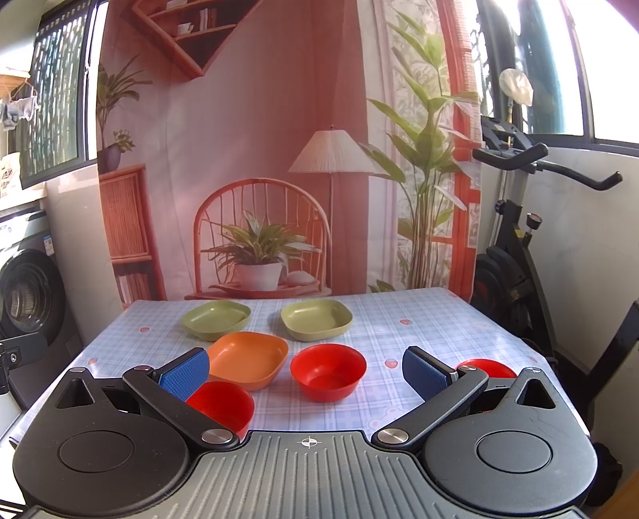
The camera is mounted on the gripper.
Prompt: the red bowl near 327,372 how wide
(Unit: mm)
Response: 116mm.

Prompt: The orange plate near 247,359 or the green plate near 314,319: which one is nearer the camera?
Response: The orange plate.

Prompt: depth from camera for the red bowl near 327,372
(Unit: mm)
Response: 496mm.

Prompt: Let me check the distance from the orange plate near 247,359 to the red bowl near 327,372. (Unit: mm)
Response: 154mm.

